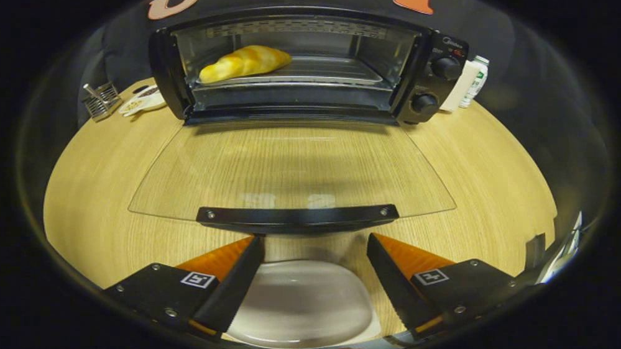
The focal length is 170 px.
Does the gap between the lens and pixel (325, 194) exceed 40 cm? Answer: no
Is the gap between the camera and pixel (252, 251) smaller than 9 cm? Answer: no
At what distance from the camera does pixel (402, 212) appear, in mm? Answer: 180 mm
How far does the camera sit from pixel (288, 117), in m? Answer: 0.239 m
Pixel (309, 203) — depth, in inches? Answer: 6.7 in
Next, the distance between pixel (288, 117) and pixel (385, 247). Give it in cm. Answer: 21.6 cm
